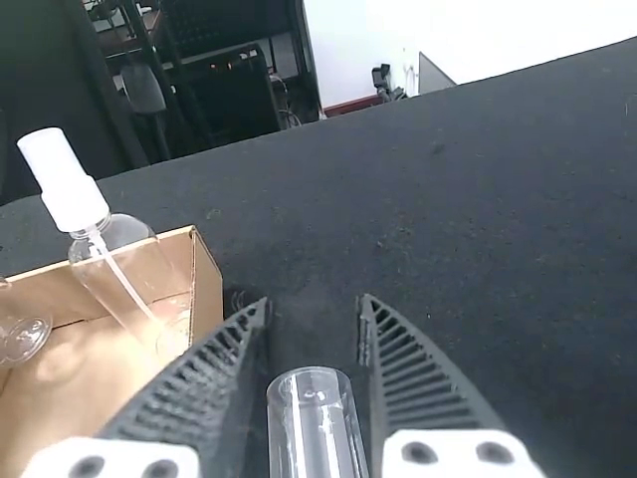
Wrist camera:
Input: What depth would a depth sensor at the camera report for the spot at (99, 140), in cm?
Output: About 71.5cm from the camera.
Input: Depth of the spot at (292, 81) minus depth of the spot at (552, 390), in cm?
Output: It's 105.9cm farther away.
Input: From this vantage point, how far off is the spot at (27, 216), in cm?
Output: Close to 41.2cm.
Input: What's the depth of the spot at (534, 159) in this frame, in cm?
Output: 32.5cm or so.
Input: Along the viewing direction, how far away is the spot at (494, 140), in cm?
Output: 34.7cm, roughly.
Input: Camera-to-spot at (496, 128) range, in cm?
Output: Close to 35.8cm.
